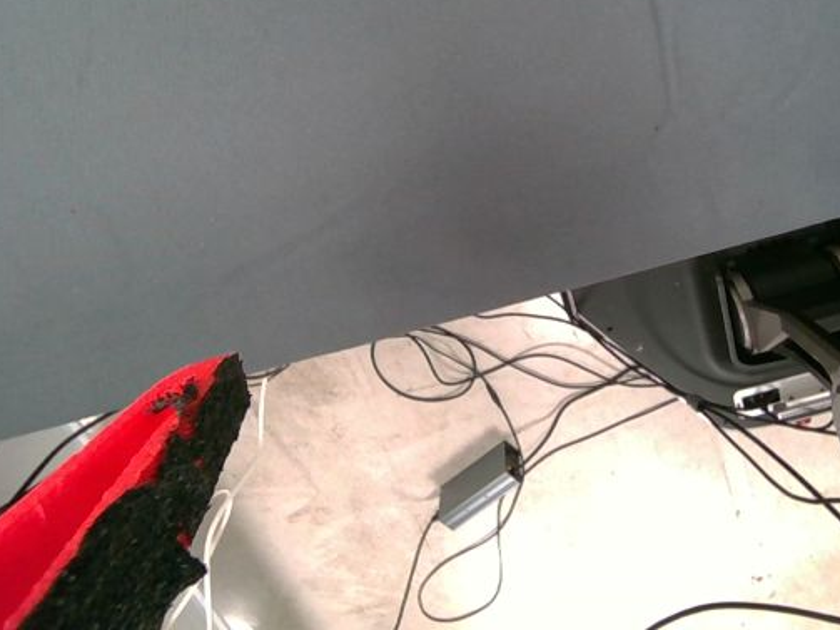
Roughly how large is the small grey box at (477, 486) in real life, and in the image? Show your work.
Actual size ≈ 26.6 cm
Endpoints: (438, 515), (519, 456)
Size in pixels = √((519 - 438)² + (515 - 456)²) = 100 px
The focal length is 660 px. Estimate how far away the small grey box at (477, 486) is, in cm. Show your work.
Distance from the camera = focal length × actual size / size in pixels = 660 × 26.6 / 100 = 175.6 cm
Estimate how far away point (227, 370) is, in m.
0.089
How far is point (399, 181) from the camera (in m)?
0.296
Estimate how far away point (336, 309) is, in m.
0.323
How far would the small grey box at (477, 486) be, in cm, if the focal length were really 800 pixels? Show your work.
Distance from the camera = focal length × actual size / size in pixels = 800 × 26.6 / 100 = 212.8 cm
